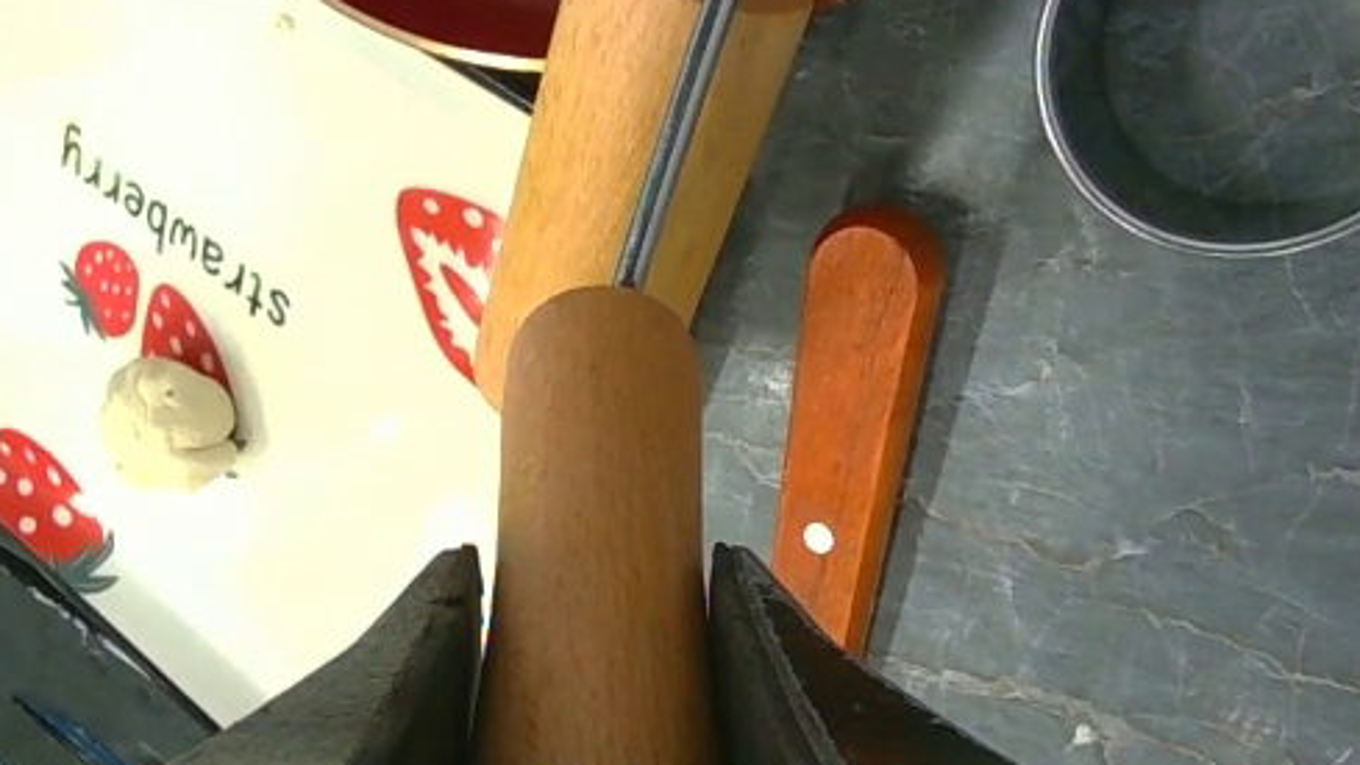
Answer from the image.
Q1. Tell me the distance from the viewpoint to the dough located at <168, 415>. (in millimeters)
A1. 374 millimeters.

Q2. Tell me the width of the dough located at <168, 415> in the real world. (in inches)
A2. 1.7 inches.

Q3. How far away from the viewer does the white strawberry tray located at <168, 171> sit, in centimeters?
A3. 36.7 centimeters.

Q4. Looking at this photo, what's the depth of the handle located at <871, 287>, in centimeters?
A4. 23.0 centimeters.

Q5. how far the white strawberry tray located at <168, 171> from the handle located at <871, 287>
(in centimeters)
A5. 23.6 centimeters.

